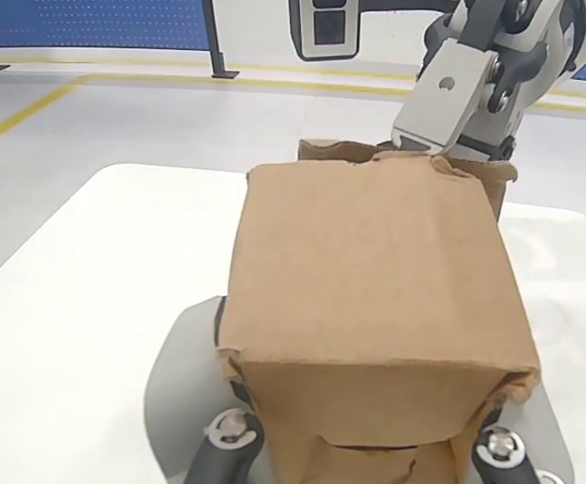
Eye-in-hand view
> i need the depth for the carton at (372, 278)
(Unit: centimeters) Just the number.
10.3
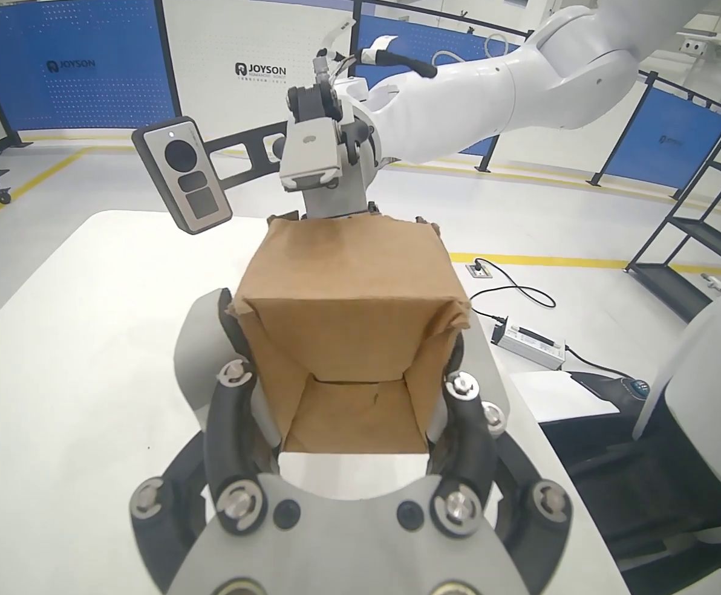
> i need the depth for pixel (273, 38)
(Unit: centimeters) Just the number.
213.6
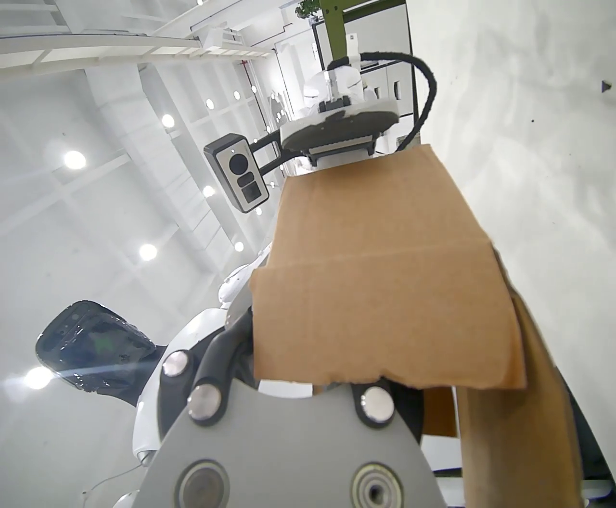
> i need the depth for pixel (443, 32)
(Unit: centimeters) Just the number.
30.6
